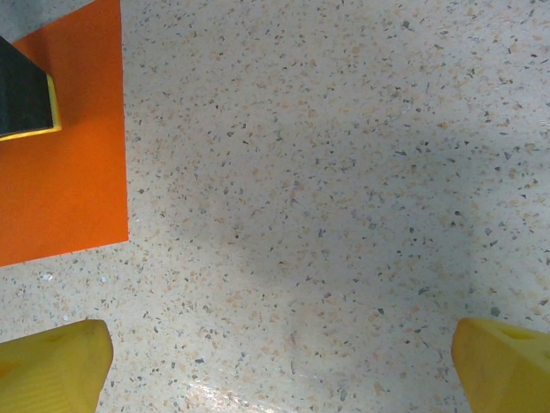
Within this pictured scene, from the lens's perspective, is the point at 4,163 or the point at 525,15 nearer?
the point at 525,15

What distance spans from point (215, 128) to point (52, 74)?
16.6 cm

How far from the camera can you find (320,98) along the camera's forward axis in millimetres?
189

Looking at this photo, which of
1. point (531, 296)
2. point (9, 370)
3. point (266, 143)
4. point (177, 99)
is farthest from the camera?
point (177, 99)

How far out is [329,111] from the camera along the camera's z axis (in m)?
0.19

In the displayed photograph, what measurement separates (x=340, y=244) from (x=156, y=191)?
0.12 m

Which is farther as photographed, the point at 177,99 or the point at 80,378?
the point at 177,99

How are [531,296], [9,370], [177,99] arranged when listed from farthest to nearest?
[177,99]
[531,296]
[9,370]

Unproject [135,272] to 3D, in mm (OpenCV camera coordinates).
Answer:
(-87, 42, 216)

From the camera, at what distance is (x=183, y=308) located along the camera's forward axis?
200 mm

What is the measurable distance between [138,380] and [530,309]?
20.6cm

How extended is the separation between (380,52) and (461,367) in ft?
0.50

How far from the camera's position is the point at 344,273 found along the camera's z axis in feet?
0.56

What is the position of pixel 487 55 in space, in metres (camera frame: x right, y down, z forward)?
(0.100, -0.071, 0.161)

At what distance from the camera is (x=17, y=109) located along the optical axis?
0.641ft

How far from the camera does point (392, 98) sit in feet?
0.57

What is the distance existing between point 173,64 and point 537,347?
23.7 centimetres

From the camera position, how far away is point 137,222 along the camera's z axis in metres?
0.22

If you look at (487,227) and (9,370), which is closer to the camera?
(9,370)

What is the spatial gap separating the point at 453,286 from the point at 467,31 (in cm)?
12.2

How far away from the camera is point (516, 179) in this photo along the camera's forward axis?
0.15 metres

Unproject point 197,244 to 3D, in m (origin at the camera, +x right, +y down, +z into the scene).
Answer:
(-0.045, 0.022, 0.203)

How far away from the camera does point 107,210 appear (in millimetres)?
233
